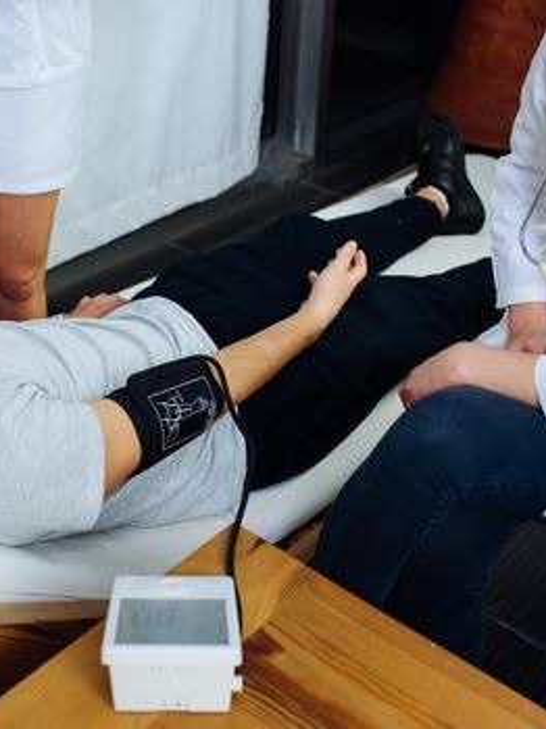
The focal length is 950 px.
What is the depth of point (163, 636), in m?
0.819
